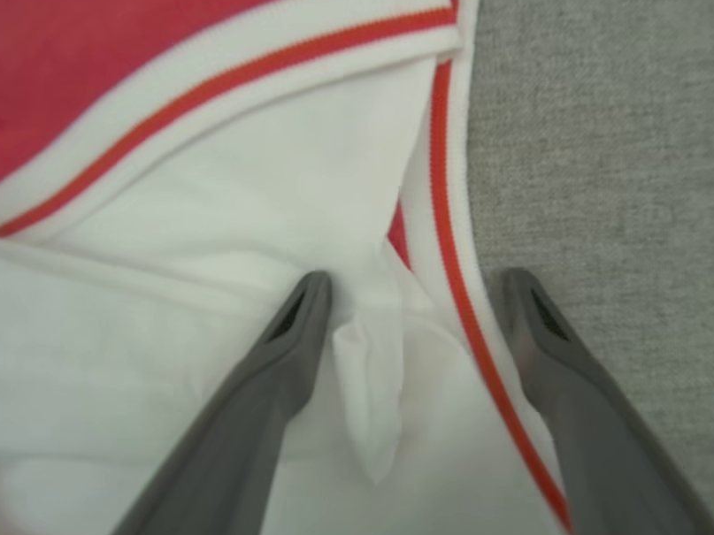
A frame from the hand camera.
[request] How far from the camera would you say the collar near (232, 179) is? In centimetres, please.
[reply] 9.6
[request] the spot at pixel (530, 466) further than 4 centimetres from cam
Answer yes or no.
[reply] Yes
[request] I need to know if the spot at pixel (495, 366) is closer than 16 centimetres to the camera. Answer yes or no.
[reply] Yes
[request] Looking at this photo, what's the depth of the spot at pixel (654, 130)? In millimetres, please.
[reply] 85
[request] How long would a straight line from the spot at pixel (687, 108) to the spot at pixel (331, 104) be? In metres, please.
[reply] 0.075
